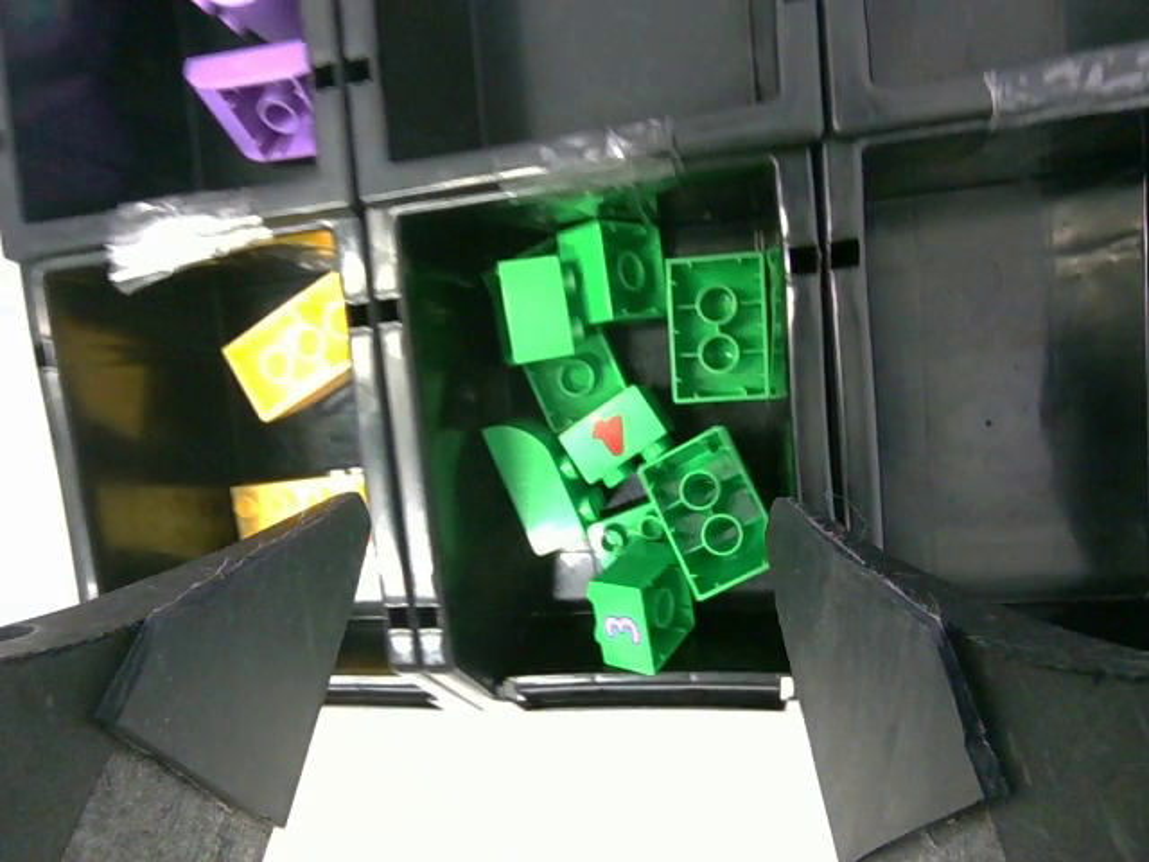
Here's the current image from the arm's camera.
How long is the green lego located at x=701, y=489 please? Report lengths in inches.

about 1.8 inches

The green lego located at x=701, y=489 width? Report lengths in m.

about 0.031 metres

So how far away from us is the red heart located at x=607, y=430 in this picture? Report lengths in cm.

about 23.0 centimetres

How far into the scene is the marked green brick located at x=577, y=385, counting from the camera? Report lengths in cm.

about 24.7 centimetres

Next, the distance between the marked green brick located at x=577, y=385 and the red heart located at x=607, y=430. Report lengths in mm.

about 25 millimetres

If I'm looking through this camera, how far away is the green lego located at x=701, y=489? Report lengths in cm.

about 22.8 centimetres

